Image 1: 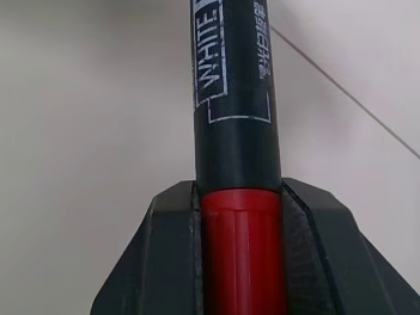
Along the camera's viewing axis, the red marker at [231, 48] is 3.8 in out.
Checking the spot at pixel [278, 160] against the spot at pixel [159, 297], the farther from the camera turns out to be the spot at pixel [278, 160].
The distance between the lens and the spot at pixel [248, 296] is 3.1 in.
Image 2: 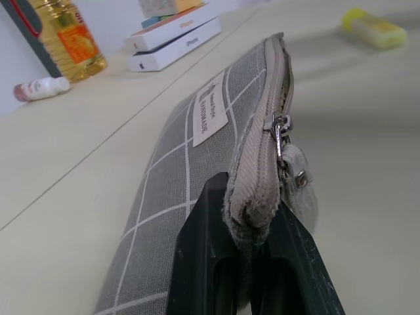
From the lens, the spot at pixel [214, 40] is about 19.1 in away.
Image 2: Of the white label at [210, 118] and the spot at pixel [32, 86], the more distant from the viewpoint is the spot at pixel [32, 86].
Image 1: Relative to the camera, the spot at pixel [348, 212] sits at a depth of 3.1 in.
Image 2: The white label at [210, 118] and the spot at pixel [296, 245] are 4.0 in apart.
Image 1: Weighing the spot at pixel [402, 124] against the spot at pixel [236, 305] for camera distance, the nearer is the spot at pixel [236, 305].
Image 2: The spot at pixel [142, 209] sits 5.6 in from the camera.
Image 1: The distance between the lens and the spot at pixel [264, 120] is 3.7 in.
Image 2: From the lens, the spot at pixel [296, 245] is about 2.3 in away.
